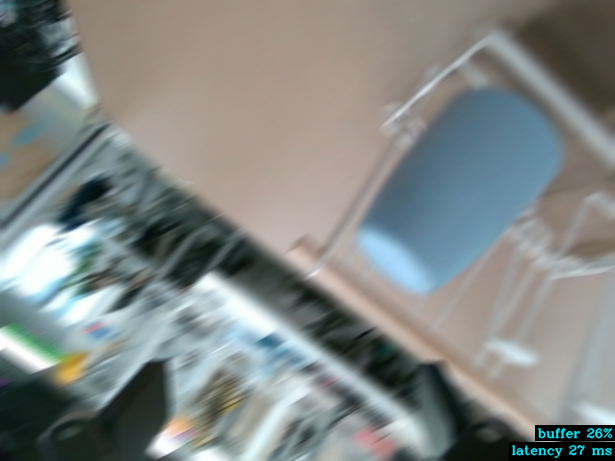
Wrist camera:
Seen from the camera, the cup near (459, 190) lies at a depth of 20.4 centimetres.
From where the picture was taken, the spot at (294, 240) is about 80.3 centimetres away.
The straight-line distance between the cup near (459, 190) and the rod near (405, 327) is 10.0 centimetres.
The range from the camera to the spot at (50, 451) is 9.9 centimetres.
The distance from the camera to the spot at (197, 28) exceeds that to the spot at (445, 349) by 16.5 centimetres.
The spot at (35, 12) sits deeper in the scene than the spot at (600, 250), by 22.0 centimetres.
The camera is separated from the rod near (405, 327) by 26.1 centimetres.
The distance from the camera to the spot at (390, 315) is 26.0 centimetres.
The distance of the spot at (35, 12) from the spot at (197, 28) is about 31.0 centimetres.
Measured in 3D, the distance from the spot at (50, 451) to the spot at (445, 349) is 22.7 centimetres.
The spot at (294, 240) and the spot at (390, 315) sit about 54.9 centimetres from each other.
